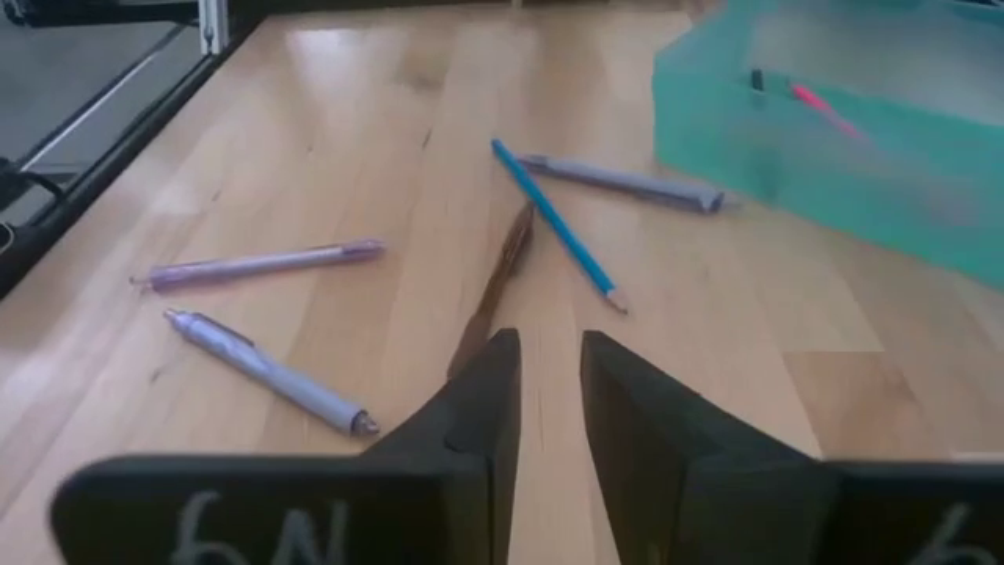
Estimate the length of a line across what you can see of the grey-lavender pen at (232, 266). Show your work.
Real span ≈ 14.8 cm
Endpoints: (134, 282), (384, 243)
Span in pixels = √((384 - 134)² + (282 - 243)²) = 253 px
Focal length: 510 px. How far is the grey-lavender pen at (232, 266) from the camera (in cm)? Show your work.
Distance = focal length × real span / span in pixels = 510 × 14.8 / 253 = 29.8 cm
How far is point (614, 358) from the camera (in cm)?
9.3
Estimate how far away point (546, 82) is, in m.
0.440
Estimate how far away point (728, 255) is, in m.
0.282
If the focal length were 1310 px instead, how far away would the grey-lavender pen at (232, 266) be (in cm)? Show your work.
Distance = focal length × real span / span in pixels = 1310 × 14.8 / 253 = 76.6 cm
